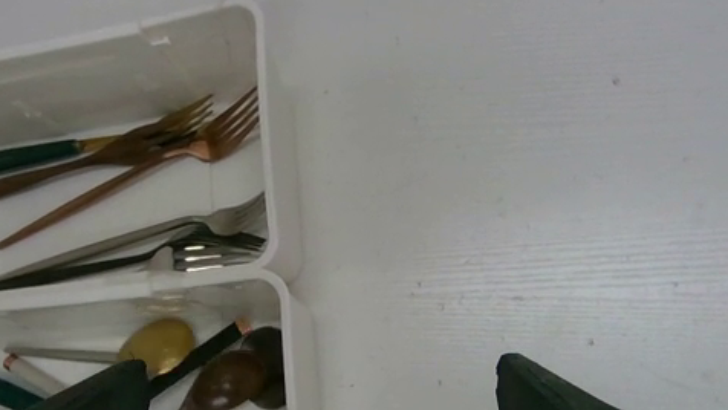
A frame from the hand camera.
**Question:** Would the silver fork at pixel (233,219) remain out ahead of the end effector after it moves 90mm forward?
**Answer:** Yes.

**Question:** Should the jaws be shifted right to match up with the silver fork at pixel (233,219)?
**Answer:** No.

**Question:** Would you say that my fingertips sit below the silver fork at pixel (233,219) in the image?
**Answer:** Yes.

